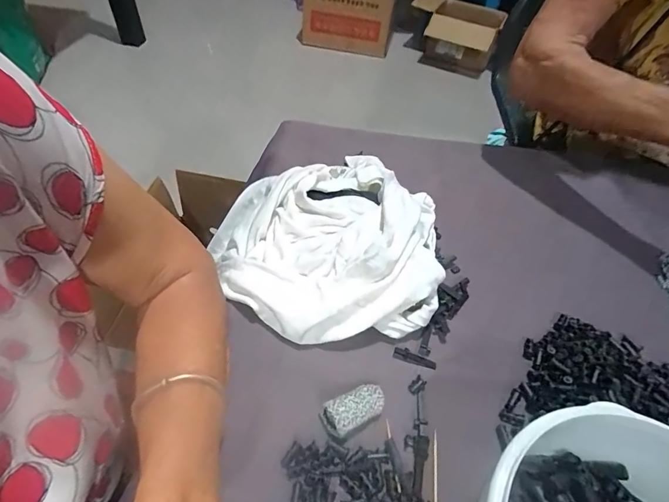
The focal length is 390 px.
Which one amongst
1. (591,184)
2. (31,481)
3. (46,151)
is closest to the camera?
(46,151)

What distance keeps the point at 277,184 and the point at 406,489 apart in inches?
11.45

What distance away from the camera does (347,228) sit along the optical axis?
37.3 centimetres

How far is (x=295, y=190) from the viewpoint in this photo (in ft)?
1.311

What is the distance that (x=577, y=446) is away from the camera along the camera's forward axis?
0.264 meters

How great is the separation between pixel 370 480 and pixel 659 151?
52.4cm

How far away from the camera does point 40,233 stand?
0.707 feet

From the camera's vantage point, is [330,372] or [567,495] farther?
[330,372]

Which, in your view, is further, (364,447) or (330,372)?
(330,372)

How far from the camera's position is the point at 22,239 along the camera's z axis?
210 millimetres

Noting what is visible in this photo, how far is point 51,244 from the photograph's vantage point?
223mm

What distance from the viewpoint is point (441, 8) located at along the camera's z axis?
5.394ft

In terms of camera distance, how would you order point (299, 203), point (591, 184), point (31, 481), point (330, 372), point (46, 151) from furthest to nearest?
point (591, 184), point (299, 203), point (330, 372), point (31, 481), point (46, 151)

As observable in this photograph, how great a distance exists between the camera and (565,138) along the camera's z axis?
53.7 centimetres

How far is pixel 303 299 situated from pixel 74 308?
0.159 metres

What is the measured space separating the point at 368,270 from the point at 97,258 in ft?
0.635

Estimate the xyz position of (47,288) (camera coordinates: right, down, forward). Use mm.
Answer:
(-170, 22, 234)

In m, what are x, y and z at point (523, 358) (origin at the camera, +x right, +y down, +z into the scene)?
(0.159, 0.091, 0.333)

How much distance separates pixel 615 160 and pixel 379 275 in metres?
0.414

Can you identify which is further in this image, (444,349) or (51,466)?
(444,349)

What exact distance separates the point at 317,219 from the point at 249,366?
5.89 inches

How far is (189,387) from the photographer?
0.258 m

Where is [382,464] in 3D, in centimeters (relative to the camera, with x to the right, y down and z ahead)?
(3.4, 14.8, 27.3)
